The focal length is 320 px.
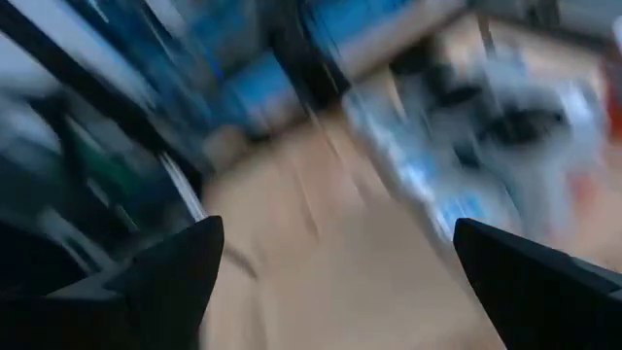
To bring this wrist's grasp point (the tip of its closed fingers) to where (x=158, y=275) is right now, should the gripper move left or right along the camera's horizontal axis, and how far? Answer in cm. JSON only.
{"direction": "left", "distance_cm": 4.5}

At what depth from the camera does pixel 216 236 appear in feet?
0.32

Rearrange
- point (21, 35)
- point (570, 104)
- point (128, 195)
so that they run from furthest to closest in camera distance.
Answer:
point (128, 195), point (21, 35), point (570, 104)

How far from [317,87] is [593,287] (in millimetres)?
644

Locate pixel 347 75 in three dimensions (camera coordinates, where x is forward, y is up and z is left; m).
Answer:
(0.710, 0.225, -0.069)

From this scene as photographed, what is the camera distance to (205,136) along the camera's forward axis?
30.08 inches

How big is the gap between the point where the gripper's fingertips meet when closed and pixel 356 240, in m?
0.30

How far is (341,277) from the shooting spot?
37.8cm

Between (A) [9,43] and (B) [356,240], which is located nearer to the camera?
(B) [356,240]

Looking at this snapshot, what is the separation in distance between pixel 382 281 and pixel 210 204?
0.48 m

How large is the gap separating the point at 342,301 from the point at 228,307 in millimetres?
225

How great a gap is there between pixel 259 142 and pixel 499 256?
2.310 feet

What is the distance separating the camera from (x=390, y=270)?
35.3 centimetres

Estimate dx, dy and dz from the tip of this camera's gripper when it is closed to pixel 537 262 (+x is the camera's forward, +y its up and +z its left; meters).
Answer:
(-0.037, -0.002, -0.041)

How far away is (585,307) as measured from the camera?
6.1 centimetres

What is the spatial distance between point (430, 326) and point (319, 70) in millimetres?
506

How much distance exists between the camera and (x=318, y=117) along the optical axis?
0.71 metres

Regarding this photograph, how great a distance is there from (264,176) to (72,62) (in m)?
0.39

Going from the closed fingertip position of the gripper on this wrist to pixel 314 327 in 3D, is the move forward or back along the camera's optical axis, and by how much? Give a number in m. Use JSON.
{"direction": "forward", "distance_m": 0.246}

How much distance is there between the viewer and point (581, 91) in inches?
9.29

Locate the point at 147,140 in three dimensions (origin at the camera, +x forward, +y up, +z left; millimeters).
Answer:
(650, 72, 353)

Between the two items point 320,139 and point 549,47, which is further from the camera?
point 320,139

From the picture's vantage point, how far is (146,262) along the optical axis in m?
0.07

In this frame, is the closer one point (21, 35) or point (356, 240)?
point (356, 240)

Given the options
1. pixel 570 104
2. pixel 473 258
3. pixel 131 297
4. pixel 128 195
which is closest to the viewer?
pixel 131 297

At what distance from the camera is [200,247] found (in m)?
0.09

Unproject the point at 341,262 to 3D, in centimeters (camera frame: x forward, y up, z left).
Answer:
(39.2, -10.8, -3.1)
